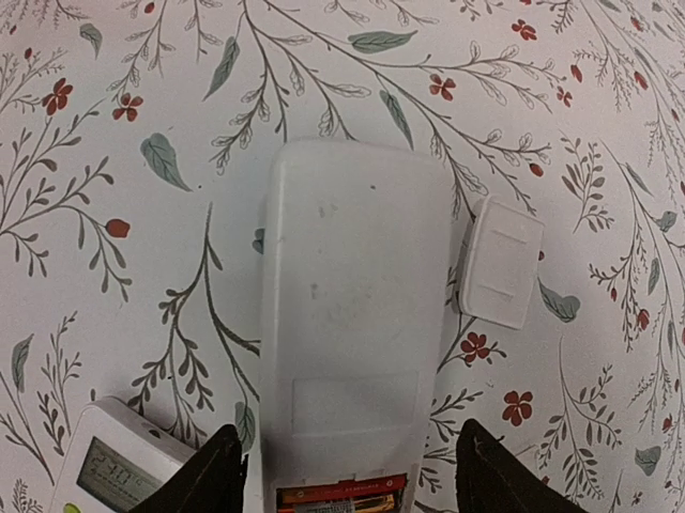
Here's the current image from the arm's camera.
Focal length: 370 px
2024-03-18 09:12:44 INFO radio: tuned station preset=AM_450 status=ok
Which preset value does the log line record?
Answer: AM_450
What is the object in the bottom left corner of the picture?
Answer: It is a white electronic device with a small grey digital display.
need to line the fingers up with the little white plastic battery lid seen at (500, 262), which way, left or right?
Answer: Right
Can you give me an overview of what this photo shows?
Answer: Several pale plastic items lie on a white cloth printed with leafy stems and small red flowers. A long white device sits in the middle with its battery slot open, and a small cover lies beside it. Two dark gripper fingers reach in from the bottom edge, near a device with a digital display.
Robot, is the long white plastic remote control seen at (348, 299) under 6 centimetres from your finger tips?
Answer: Yes
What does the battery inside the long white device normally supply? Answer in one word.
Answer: Power
